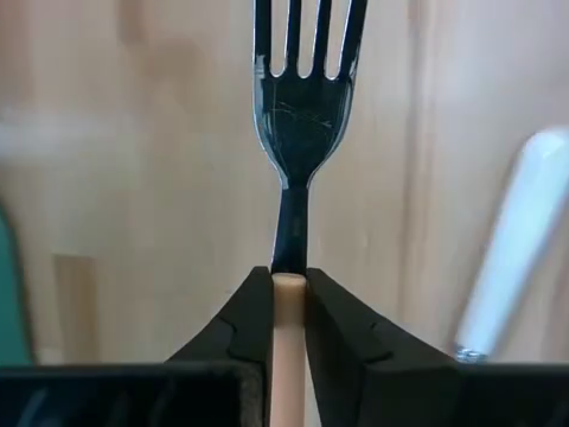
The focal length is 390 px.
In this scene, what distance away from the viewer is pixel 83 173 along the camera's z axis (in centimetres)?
17.2

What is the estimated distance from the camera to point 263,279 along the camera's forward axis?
95mm

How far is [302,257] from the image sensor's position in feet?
0.316

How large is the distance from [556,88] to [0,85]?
23.1cm

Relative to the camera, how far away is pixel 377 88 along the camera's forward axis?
0.149 metres

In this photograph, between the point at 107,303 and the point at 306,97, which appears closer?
the point at 306,97

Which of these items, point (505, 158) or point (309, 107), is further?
point (505, 158)

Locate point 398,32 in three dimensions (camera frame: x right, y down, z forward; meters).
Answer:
(0.042, -0.066, 0.145)

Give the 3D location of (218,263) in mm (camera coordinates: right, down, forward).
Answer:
(-30, 23, 171)

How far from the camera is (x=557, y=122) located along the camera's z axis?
14.3cm

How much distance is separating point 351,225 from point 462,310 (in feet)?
0.184

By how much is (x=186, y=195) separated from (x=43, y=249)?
84mm

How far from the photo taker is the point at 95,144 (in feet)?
0.553

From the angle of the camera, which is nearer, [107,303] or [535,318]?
[535,318]

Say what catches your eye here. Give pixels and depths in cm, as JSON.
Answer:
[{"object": "fork", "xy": [299, 113], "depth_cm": 9.1}]

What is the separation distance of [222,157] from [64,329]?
0.410 ft

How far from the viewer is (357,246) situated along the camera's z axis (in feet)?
0.528

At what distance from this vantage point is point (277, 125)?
9.1 centimetres
